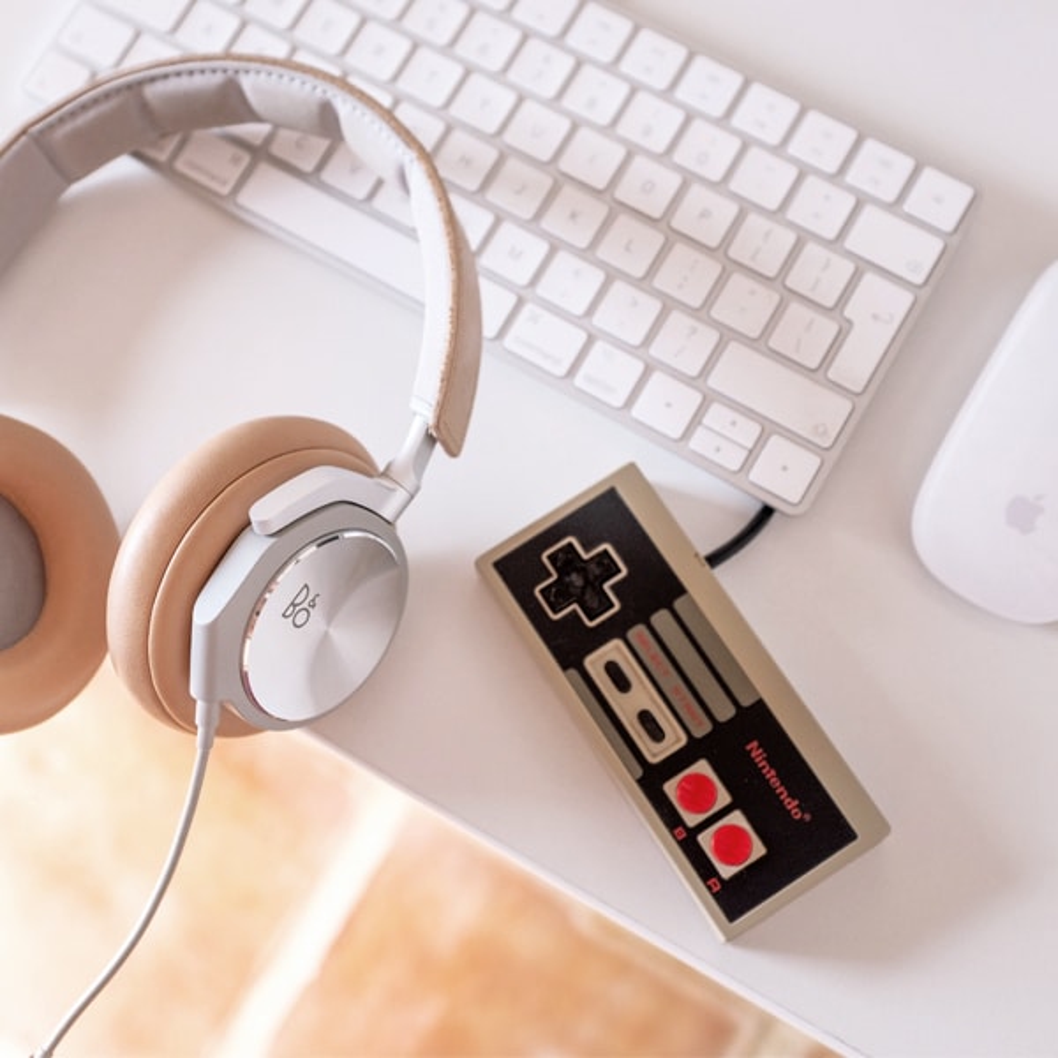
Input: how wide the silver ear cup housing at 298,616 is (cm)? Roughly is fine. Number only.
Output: 6
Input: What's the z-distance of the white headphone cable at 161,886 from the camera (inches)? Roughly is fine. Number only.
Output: 18
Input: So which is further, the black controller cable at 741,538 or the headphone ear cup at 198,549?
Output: black controller cable
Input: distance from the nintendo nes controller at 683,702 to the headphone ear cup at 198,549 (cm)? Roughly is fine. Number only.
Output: 14
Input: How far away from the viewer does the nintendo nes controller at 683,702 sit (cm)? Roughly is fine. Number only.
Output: 49
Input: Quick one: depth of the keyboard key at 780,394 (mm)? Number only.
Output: 498
